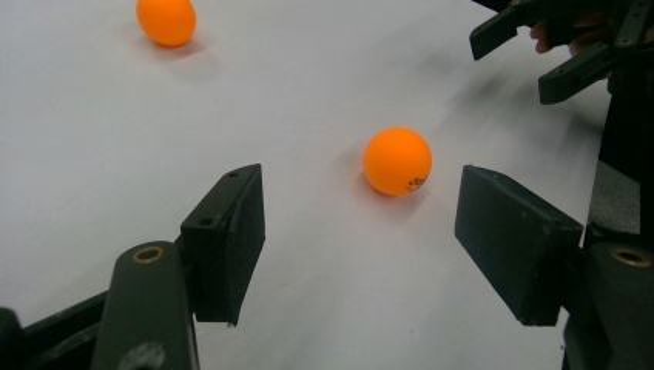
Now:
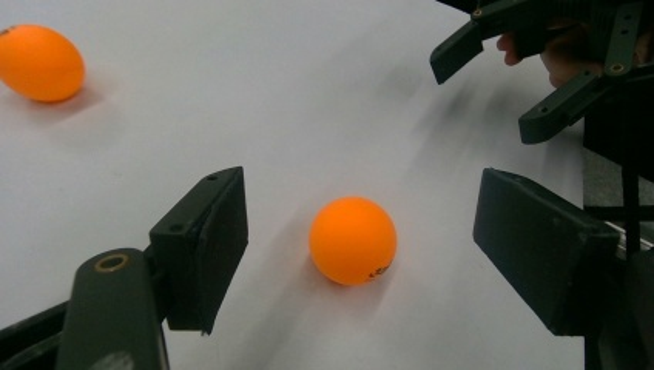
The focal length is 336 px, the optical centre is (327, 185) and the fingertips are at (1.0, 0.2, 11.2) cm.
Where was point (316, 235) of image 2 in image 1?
[370, 152]
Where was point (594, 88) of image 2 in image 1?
[605, 58]
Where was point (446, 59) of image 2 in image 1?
[484, 38]
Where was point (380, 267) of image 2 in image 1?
[418, 178]
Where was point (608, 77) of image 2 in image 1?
[617, 49]
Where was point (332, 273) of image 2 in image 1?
[378, 184]
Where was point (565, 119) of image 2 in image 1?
[578, 81]
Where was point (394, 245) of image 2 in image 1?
[430, 164]
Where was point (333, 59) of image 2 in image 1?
[385, 40]
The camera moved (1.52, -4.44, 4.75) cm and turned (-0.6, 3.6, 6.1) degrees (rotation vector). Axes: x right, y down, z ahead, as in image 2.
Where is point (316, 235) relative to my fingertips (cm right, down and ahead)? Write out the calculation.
Match in image 1: (370, 152)
Lens distortion: small
With the camera's turn undone = (370, 152) rotated by (0.6, -3.6, -6.1) degrees = (345, 145)
Parallax in y = 145 − 235 = -90 px
Pixels from centre = 145 − 185 = -40 px
Depth = (focal length × move down − pixels from centre × move ahead) / parallax = (336 × (-4.44) − (-40) × 4.75) / (-90) = (-1491.84 − (-190)) / (-90) = -1301.84 / (-90) = 14.5 cm
Right of the camera = (x − centre x) × depth / focal length = (316 − 327) × 14.5 / 336 = -0.5 cm
Down from the camera = (y − centre y) × depth / focal length = (235 − 185) × 14.5 / 336 = 2.2 cm
Offset = (right, down, depth) − fingertips = (-0.5, 2.2, 14.5) − (1.0, 0.2, 11.2) = (-1.5, 2.0, 3.3) cm
Between the fingers? no
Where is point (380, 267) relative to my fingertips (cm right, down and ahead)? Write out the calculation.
Match in image 1: (418, 178)
Lens distortion: small
With the camera's turn undone = (418, 178) rotated by (0.6, -3.6, -6.1) degrees = (394, 166)
Parallax in y = 166 − 267 = -101 px
Pixels from centre = 166 − 185 = -19 px
Depth = (focal length × move down − pixels from centre × move ahead) / parallax = (336 × (-4.44) − (-19) × 4.75) / (-101) = (-1491.84 − (-90.25)) / (-101) = -1401.59 / (-101) = 13.9 cm
Right of the camera = (x − centre x) × depth / focal length = (380 − 327) × 13.9 / 336 = 2.2 cm
Down from the camera = (y − centre y) × depth / focal length = (267 − 185) × 13.9 / 336 = 3.4 cm
Offset = (right, down, depth) − fingertips = (2.2, 3.4, 13.9) − (1.0, 0.2, 11.2) = (1.2, 3.2, 2.7) cm
Between the fingers? no
